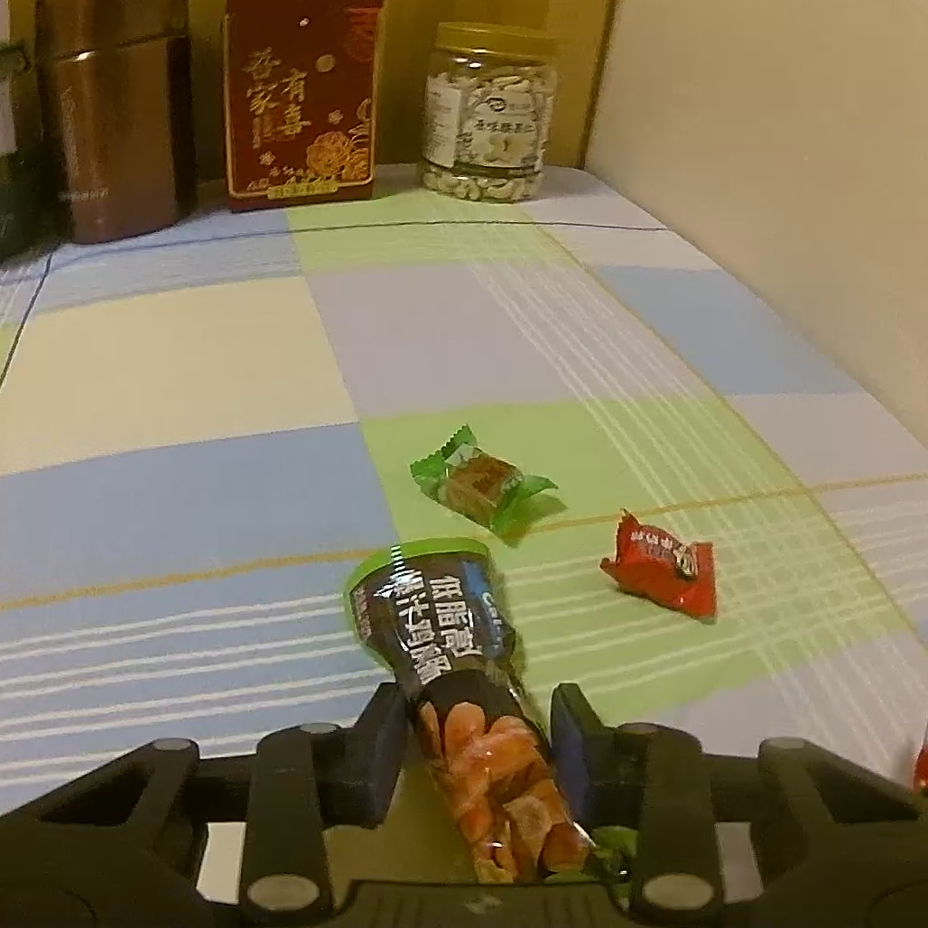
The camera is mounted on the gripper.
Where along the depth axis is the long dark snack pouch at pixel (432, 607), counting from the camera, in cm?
Around 17.2 centimeters.

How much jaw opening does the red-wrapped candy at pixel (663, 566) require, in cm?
2.2 centimeters wide.

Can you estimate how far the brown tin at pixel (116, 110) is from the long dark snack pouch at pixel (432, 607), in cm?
Just about 39.9 centimeters.

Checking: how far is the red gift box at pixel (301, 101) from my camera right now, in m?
That's 0.374 meters.

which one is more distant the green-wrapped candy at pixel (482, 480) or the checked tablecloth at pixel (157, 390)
The checked tablecloth is further away.

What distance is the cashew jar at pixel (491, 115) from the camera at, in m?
0.419 meters.

